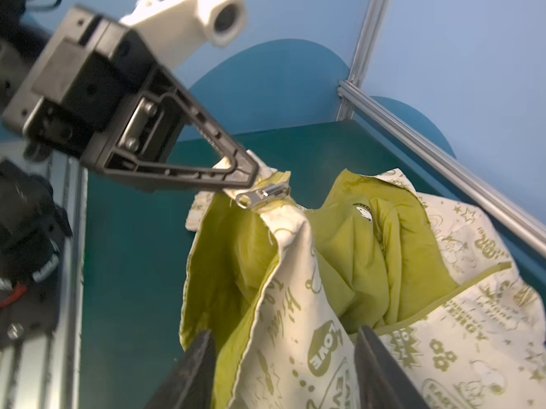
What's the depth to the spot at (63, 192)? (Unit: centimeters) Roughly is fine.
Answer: I'd say 49 cm.
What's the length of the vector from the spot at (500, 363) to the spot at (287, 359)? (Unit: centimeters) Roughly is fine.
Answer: Roughly 33 cm in a straight line.
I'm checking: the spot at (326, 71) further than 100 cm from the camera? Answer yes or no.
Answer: No.
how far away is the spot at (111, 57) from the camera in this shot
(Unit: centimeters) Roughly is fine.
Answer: Somewhere near 12 cm.
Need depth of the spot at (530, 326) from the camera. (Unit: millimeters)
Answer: It's 362 mm away.
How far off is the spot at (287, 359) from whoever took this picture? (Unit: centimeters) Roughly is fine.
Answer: 15 cm, roughly.
